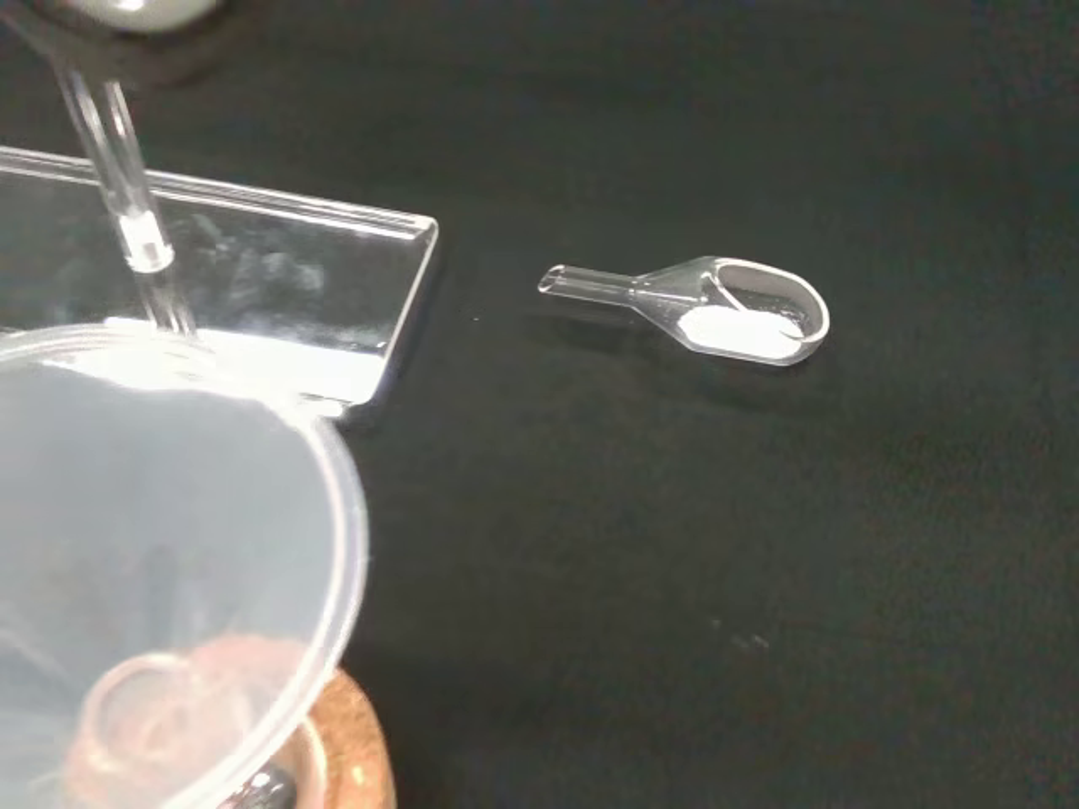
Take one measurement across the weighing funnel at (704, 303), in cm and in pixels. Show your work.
True size ~ 10.8 cm
Edge pixels: (545, 276), (829, 325)
Apparent size = sqrt((829 - 545)**2 + (325 - 276)**2) = 288 px
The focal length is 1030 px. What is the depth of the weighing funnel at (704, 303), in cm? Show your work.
Distance from the camera = focal length * true size / apparent size = 1030 * 10.8 / 288 = 38.6 cm
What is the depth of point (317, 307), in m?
0.389
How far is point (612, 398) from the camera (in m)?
0.369
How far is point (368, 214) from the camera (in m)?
0.420
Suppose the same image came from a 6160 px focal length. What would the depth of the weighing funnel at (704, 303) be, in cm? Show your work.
Distance from the camera = focal length * true size / apparent size = 6160 * 10.8 / 288 = 231.0 cm
